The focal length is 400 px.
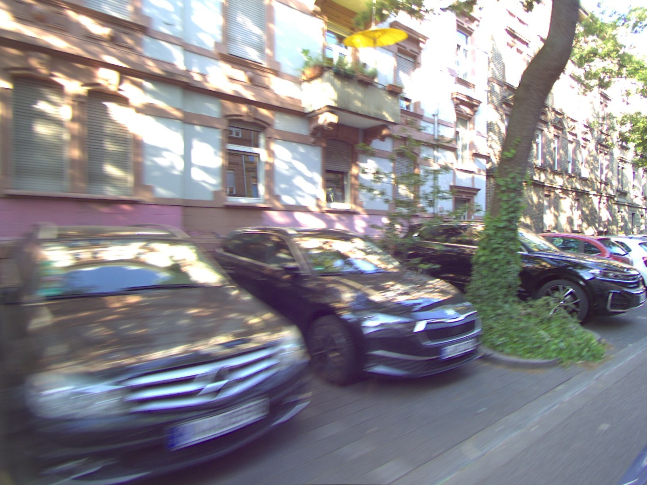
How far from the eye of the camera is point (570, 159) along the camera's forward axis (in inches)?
996

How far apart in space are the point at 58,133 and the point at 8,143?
34.2 inches

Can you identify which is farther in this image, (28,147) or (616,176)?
(616,176)

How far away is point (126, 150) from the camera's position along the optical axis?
921cm

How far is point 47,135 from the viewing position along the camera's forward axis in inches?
327

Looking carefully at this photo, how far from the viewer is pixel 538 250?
6.88m

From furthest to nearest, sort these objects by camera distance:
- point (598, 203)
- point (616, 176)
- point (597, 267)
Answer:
point (616, 176)
point (598, 203)
point (597, 267)

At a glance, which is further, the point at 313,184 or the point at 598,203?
the point at 598,203

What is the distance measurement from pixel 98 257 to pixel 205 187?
4.85m

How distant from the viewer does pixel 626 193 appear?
31.3 metres

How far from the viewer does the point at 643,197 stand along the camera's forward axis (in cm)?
3474

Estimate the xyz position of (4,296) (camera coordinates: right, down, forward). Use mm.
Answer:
(-2221, 363, 2923)

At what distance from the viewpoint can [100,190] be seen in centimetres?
892

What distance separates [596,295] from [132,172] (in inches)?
368

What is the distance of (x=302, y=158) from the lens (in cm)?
1206

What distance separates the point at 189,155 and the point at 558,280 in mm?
8428

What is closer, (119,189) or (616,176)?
(119,189)

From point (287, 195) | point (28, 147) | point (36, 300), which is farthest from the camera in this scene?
point (287, 195)

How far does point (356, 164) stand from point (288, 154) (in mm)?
2671

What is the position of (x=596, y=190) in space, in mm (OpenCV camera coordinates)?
(18663, -3454, 26491)

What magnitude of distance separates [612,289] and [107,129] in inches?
398

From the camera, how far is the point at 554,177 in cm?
2301

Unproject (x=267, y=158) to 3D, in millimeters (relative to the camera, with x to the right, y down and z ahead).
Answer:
(-1582, -2287, 11376)
